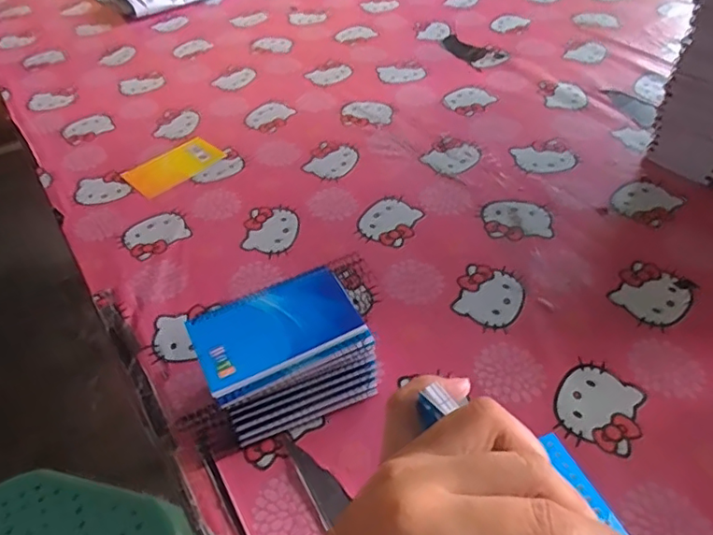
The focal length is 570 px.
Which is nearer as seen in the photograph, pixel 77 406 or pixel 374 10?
pixel 374 10

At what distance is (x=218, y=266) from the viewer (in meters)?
0.66

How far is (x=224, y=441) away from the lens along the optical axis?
48.9 centimetres

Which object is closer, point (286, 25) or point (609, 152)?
point (609, 152)

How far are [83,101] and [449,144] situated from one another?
2.072ft

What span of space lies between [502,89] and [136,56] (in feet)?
2.20

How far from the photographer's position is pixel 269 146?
0.85m

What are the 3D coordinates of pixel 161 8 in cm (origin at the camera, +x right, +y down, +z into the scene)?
(-41.7, -55.1, 121.4)

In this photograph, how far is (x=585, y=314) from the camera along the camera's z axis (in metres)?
0.59

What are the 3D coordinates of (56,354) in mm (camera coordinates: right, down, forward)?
(-933, 269, 1770)

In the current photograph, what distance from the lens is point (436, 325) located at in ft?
1.91

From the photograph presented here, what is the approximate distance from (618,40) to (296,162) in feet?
2.09

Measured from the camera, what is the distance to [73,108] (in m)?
0.97

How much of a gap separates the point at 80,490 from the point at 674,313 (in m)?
0.77

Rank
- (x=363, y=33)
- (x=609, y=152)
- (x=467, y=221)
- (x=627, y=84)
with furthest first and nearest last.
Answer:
1. (x=363, y=33)
2. (x=627, y=84)
3. (x=609, y=152)
4. (x=467, y=221)

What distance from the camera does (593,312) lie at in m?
0.59

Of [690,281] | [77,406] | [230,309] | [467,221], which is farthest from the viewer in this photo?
[77,406]

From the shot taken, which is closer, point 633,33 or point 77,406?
point 633,33

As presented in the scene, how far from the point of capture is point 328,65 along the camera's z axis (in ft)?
3.31

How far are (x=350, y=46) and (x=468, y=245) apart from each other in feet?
1.92

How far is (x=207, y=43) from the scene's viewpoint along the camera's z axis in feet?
3.59

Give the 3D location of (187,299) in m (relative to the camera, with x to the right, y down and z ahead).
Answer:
(-0.185, 0.035, 0.622)

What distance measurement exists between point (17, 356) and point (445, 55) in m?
1.59
